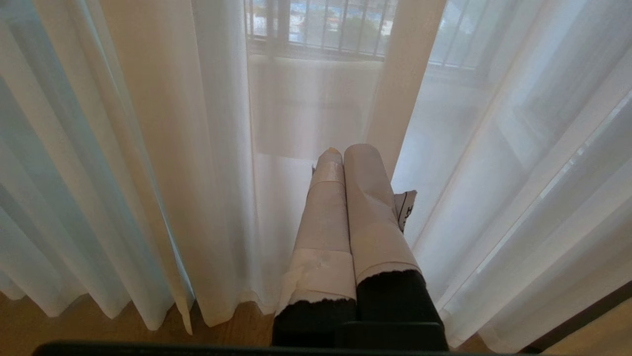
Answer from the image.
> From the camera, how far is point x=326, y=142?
62.7 centimetres.
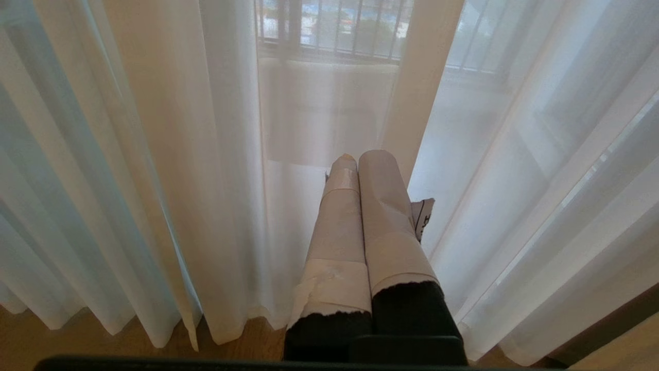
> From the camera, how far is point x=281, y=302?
101.7 centimetres.
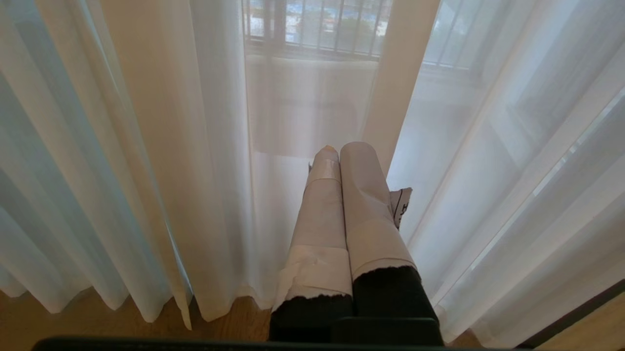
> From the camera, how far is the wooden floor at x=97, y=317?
102.2 centimetres.
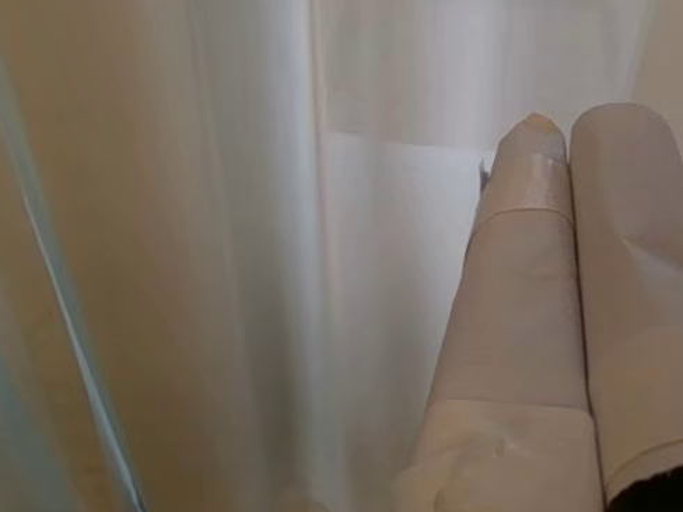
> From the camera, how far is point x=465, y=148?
66.1 centimetres.
